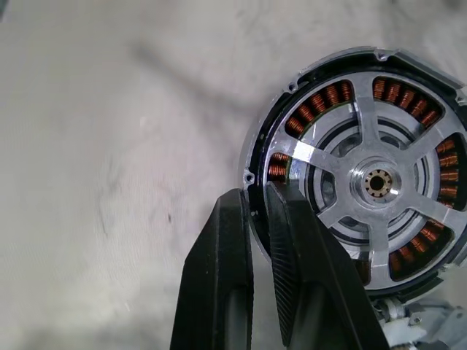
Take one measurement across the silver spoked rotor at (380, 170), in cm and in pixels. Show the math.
Actual size ~ 7.9 cm
Opposite edges: (300, 95), (457, 242)
Size in the image = sqrt((457 - 300)**2 + (242 - 95)**2) = 215 px
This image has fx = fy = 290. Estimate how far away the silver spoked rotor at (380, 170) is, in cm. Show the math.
Depth = focal length * actual size / size in the image = 290 * 7.9 / 215 = 10.7 cm
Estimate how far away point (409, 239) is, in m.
0.107
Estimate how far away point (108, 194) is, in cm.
12.7
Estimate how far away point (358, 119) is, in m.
0.102
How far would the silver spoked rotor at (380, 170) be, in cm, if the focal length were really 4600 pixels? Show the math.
Depth = focal length * actual size / size in the image = 4600 * 7.9 / 215 = 169.0 cm
